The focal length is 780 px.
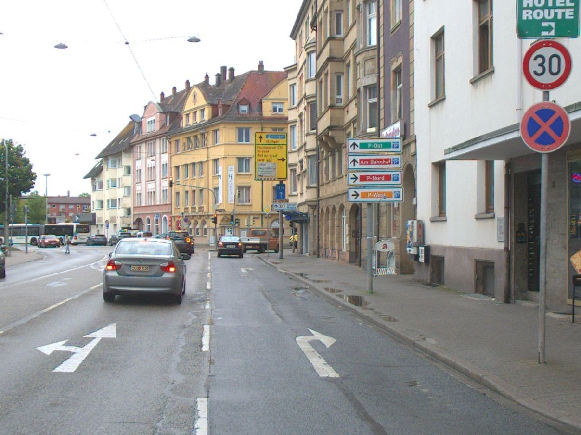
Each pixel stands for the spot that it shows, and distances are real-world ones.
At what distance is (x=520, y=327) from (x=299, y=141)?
47655 millimetres

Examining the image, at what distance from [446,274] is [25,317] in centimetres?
1231

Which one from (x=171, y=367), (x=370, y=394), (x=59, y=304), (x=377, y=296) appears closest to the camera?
(x=370, y=394)

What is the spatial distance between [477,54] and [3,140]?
69302 mm

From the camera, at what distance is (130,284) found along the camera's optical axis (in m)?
16.2

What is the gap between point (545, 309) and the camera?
575 inches

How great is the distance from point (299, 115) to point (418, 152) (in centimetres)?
3398

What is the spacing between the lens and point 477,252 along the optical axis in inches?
762

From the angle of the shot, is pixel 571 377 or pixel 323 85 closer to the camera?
pixel 571 377

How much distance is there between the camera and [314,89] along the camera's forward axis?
49.5 meters

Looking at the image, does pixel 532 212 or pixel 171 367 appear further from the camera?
pixel 532 212

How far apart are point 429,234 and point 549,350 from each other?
45.8 feet

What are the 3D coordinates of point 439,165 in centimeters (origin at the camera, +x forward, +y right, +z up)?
(2349, 450, 150)

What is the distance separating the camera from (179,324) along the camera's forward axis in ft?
43.3

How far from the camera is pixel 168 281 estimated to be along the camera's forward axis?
1634cm

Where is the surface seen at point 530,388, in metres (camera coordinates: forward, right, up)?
(8.34, 2.58, -1.75)

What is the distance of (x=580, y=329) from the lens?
1179cm

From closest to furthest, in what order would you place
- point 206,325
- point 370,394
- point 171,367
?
point 370,394 → point 171,367 → point 206,325

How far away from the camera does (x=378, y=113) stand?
100 feet

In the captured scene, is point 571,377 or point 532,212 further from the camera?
point 532,212

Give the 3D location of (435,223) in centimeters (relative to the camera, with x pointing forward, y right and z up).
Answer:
(2318, 431, -18)

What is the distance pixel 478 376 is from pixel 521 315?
5053mm

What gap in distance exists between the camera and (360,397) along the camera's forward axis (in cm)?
784
